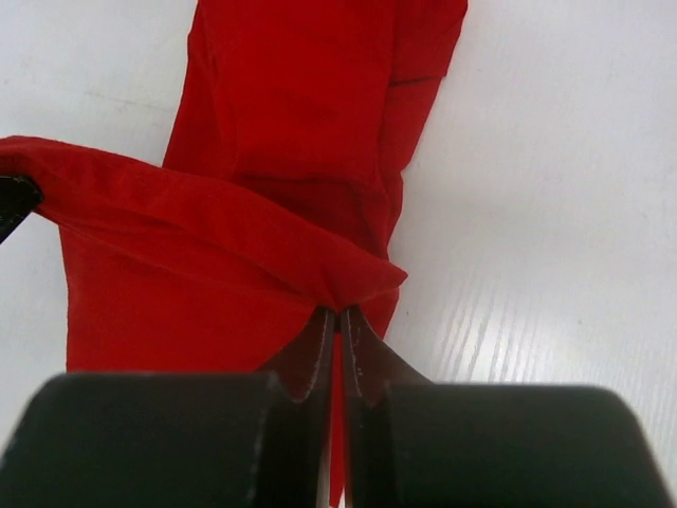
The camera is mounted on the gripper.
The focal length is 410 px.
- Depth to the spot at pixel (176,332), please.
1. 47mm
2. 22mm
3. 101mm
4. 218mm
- 4.
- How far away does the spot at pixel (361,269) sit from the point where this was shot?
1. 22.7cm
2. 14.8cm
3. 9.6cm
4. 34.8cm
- 2.
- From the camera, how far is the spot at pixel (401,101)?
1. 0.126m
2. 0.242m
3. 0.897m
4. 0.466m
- 2.
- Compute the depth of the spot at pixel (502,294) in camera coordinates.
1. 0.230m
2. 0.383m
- 1.
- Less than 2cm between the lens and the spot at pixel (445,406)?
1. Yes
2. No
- 2.
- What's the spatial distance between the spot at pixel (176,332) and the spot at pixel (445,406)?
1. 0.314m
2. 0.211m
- 2.
